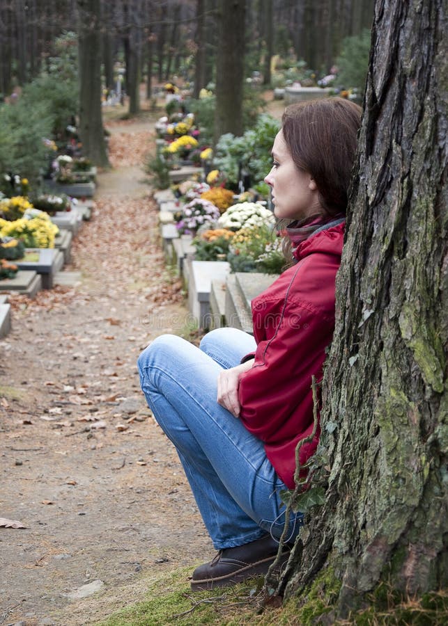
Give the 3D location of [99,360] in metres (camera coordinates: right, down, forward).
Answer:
(-1.17, 0.45, 6.80)

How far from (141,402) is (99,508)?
1952 millimetres

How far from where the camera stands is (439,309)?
5.33 feet

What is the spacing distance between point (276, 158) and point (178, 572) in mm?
1558

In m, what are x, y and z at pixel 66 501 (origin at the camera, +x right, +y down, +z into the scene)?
(-0.82, 0.98, 3.76)

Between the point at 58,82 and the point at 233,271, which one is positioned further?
the point at 58,82

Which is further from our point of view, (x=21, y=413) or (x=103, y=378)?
(x=103, y=378)

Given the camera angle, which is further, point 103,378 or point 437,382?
point 103,378

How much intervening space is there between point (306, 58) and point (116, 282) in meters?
27.1

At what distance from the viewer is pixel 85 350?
7117 millimetres

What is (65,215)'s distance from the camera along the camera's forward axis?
44.1 ft

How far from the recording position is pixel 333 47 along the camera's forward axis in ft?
119

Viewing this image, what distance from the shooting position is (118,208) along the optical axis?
1659 cm

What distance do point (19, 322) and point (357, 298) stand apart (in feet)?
22.0

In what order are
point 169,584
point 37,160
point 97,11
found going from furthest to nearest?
point 97,11, point 37,160, point 169,584

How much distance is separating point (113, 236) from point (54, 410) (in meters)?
8.80

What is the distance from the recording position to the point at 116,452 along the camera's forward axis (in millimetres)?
4578

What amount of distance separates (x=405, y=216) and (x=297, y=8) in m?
49.5

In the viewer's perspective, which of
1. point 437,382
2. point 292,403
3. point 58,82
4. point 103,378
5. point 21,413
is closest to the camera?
point 437,382

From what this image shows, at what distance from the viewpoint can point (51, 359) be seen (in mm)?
6770

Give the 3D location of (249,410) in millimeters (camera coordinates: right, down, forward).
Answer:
(77, 292, 2154)

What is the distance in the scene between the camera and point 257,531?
2355mm

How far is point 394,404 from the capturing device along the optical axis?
168 centimetres
